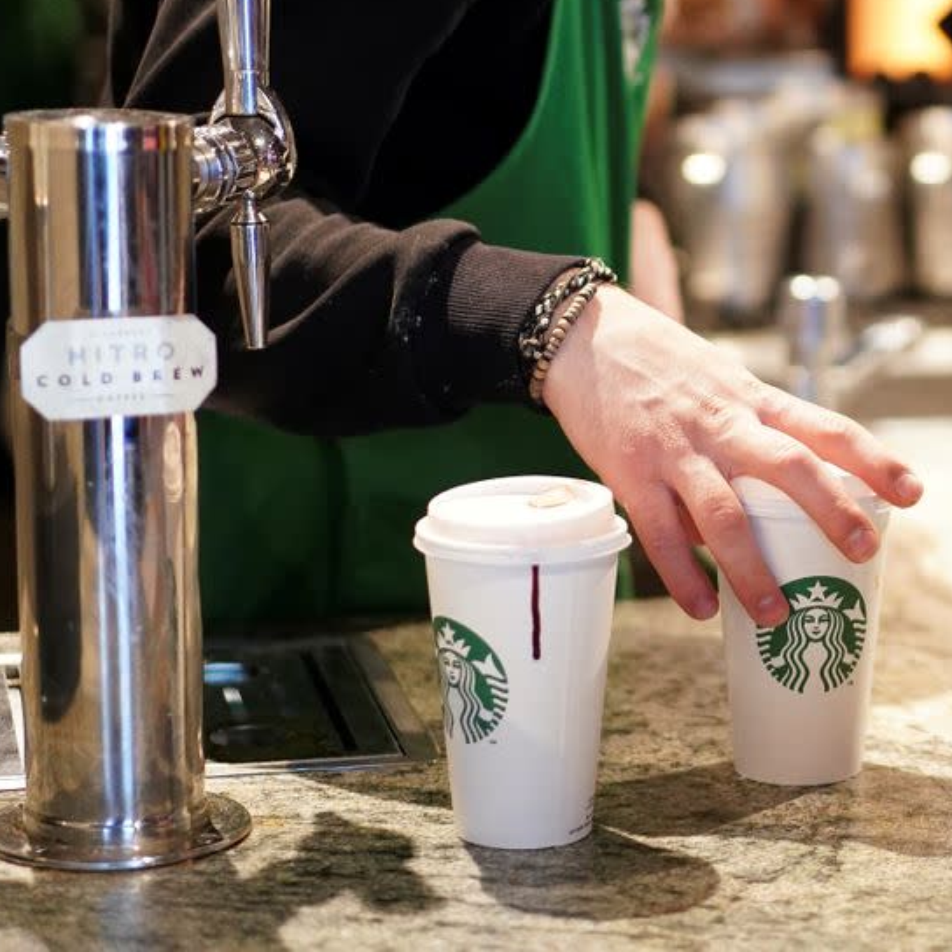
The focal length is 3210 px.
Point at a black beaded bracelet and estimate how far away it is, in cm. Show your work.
Position in the image: (557, 321)
Endpoints: (529, 396), (594, 258)
Size in pixels = √((594 − 529)² + (396 − 258)²) = 153 px
Real size ≈ 7.2 cm
Distance = focal length × real size ÷ size in pixels = 3210 × 7.2 ÷ 153 = 151.1 cm
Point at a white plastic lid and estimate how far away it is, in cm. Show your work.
Position in the image: (522, 522)
Endpoints: (417, 524), (623, 520)
Size in pixels = √((623 − 417)² + (524 − 520)²) = 206 px
Real size ≈ 8.7 cm
Distance = focal length × real size ÷ size in pixels = 3210 × 8.7 ÷ 206 = 135.6 cm
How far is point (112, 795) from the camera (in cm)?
134.5
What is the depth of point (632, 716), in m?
1.589
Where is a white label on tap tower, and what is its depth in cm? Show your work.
Position in the image: (118, 368)
Endpoints: (21, 373), (216, 361)
Size in pixels = √((216 − 21)² + (373 − 361)²) = 195 px
Real size ≈ 7.9 cm
Distance = focal length × real size ÷ size in pixels = 3210 × 7.9 ÷ 195 = 130.0 cm
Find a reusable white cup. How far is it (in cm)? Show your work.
Position in the image: (524, 651)
Endpoints: (524, 476), (524, 847)
Size in pixels = 847 − 476 = 371 px
Real size ≈ 15.7 cm
Distance = focal length × real size ÷ size in pixels = 3210 × 15.7 ÷ 371 = 135.8 cm
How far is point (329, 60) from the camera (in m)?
1.644
